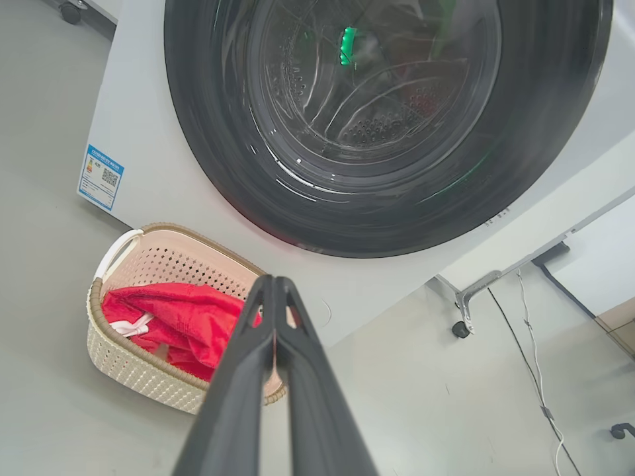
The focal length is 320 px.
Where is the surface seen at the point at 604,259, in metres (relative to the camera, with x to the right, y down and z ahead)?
(2.401, 0.184, 2.910)

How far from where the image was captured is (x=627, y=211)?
270.7cm

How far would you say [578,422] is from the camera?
1.404 metres

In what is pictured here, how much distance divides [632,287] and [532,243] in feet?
9.075

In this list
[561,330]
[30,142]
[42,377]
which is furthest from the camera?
[561,330]

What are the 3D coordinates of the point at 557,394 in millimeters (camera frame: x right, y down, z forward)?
(1034, 678, 1454)

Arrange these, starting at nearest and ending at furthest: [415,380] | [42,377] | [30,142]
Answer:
[42,377] → [30,142] → [415,380]

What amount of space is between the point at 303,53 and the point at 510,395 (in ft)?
4.220

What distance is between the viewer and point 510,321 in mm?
1694

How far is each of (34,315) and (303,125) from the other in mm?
460

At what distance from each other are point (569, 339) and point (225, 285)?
248.2 cm

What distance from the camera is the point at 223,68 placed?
400 millimetres

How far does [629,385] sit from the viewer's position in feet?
8.020

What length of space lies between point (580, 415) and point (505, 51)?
1.759 meters

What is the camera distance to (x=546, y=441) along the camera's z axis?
1.109m

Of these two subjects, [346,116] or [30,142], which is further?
[30,142]

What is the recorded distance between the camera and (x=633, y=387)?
248.8 centimetres

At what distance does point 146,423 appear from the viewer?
0.400m

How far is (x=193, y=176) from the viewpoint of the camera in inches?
19.21

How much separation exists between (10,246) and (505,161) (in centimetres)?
68.7

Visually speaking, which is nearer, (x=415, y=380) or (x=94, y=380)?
(x=94, y=380)

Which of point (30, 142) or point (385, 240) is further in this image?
point (30, 142)

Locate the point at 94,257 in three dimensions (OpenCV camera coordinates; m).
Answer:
(-0.377, 0.033, 0.508)
